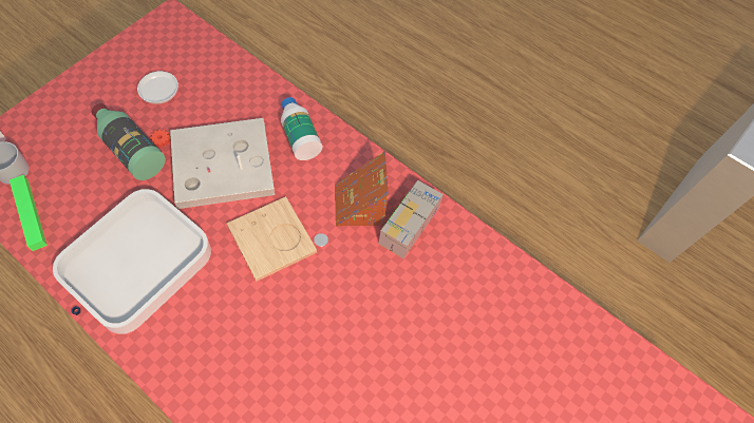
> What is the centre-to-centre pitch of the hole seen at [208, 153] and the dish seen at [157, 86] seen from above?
208 millimeters
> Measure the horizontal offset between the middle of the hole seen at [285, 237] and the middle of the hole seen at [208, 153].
225 millimeters
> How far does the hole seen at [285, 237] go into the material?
5 millimeters
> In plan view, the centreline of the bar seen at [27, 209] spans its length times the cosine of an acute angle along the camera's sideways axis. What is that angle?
63 deg
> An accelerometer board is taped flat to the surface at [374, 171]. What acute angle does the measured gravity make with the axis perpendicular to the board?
51 deg
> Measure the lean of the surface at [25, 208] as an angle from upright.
89 deg
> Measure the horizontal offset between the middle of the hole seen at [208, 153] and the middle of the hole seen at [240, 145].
61 millimeters
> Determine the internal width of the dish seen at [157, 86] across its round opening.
78 millimeters
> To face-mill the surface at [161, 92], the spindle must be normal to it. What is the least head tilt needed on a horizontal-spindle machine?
90 deg
